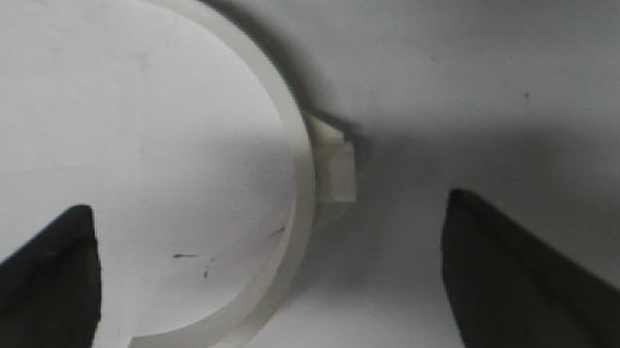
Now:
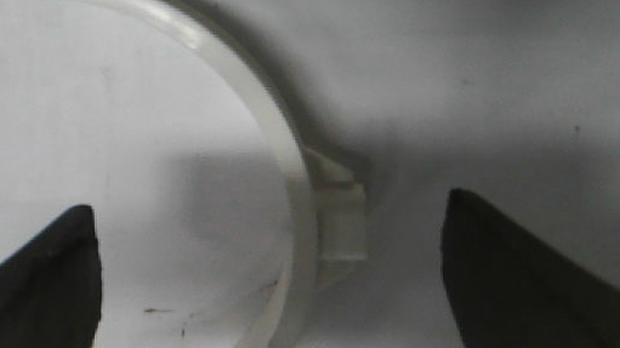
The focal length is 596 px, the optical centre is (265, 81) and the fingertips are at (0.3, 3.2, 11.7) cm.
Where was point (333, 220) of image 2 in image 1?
[327, 170]
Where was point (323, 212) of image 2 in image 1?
[319, 165]
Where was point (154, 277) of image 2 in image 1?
[181, 227]
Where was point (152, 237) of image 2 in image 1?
[179, 194]
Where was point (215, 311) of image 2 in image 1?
[232, 254]
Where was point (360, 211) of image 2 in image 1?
[350, 162]
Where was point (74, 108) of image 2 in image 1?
[116, 88]
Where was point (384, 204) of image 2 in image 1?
[370, 161]
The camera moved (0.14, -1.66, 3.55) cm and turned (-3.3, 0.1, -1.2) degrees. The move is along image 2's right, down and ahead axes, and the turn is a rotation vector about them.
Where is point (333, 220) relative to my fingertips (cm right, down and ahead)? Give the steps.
Same point in image 1: (327, 170)
Lens distortion: small
With the camera's turn undone = (327, 170) rotated by (3.3, -0.1, 1.2) degrees = (324, 136)
Disparity in y = 136 − 220 = -84 px
Pixels from centre = 136 − 81 = 55 px
Depth = (focal length × move down − pixels from centre × move ahead) ÷ disparity = (596 × (-1.66) − 55 × 3.55) ÷ (-84) = (-989.36 − 195.25) ÷ (-84) = -1184.61 ÷ (-84) = 14.1 cm
Right of the camera = (x − centre x) × depth ÷ focal length = (333 − 265) × 14.1 ÷ 596 = 1.6 cm
Down from the camera = (y − centre y) × depth ÷ focal length = (220 − 81) × 14.1 ÷ 596 = 3.3 cm
Offset = (right, down, depth) − fingertips = (1.6, 3.3, 14.1) − (0.3, 3.2, 11.7) = (1.3, 0.1, 2.4) cm
Between the fingers? no
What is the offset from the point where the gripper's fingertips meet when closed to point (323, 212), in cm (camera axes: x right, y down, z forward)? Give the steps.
Same point in image 1: (319, 165)
Lens distortion: small
With the camera's turn undone = (319, 165) rotated by (3.3, -0.1, 1.2) degrees = (316, 131)
Disparity in y = 131 − 212 = -81 px
Pixels from centre = 131 − 81 = 50 px
Depth = (focal length × move down − pixels from centre × move ahead) ÷ disparity = (596 × (-1.66) − 50 × 3.55) ÷ (-81) = (-989.36 − 177.5) ÷ (-81) = -1166.86 ÷ (-81) = 14.4 cm
Right of the camera = (x − centre x) × depth ÷ focal length = (323 − 265) × 14.4 ÷ 596 = 1.4 cm
Down from the camera = (y − centre y) × depth ÷ focal length = (212 − 81) × 14.4 ÷ 596 = 3.2 cm
Offset = (right, down, depth) − fingertips = (1.4, 3.2, 14.4) − (0.3, 3.2, 11.7) = (1.1, 0.0, 2.7) cm
Between the fingers? no
